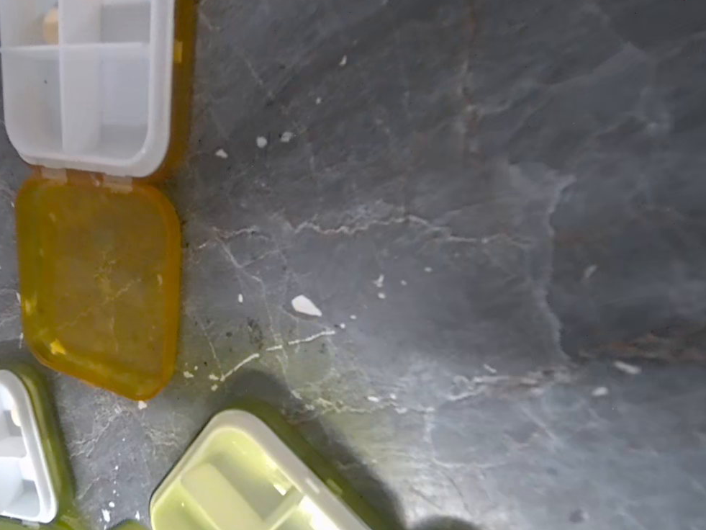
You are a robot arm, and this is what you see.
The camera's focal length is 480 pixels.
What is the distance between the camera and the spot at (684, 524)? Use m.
Approximately 0.137 metres.
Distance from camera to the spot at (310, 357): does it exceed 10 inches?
Nope.
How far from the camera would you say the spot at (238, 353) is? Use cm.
The depth is 15.8 centimetres.
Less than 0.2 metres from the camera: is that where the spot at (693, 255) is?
Yep.
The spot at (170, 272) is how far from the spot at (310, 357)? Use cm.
Somewhere around 5.4 centimetres.
